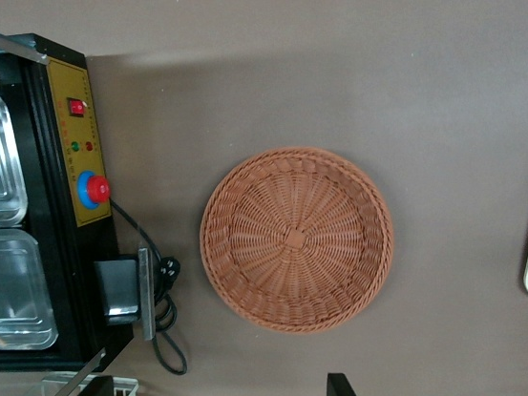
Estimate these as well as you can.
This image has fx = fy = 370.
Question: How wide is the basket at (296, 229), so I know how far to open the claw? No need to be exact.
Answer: 29cm

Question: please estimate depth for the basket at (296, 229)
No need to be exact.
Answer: 60cm

